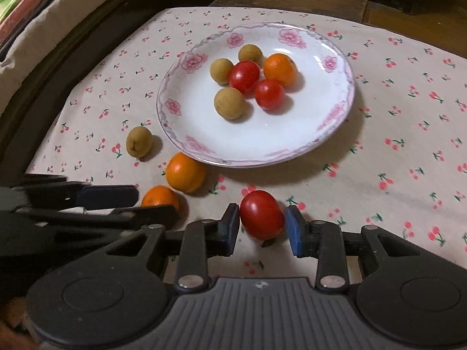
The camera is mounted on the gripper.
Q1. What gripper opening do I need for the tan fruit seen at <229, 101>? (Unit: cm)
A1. 3 centimetres.

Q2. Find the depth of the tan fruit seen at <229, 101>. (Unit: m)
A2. 0.21 metres.

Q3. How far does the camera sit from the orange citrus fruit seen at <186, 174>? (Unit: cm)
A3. 19 centimetres.

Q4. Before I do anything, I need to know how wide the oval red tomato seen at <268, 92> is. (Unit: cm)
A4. 3 centimetres.

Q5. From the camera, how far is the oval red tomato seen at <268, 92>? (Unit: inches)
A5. 8 inches.

